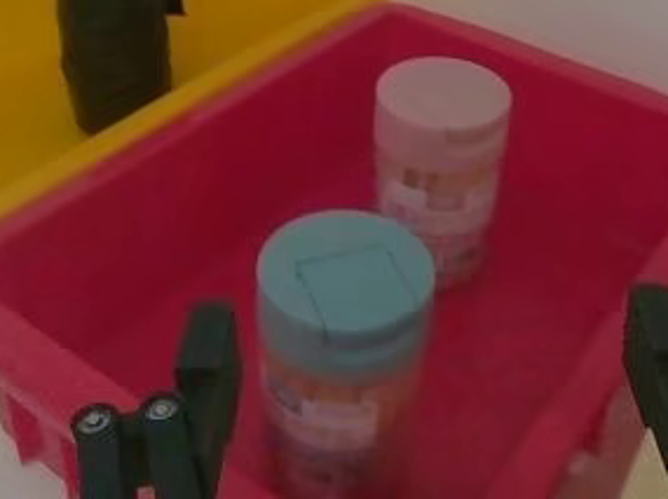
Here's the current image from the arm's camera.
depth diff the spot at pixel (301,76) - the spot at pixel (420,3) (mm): -103
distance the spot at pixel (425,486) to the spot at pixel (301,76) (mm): 166
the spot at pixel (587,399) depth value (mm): 241
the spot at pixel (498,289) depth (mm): 367
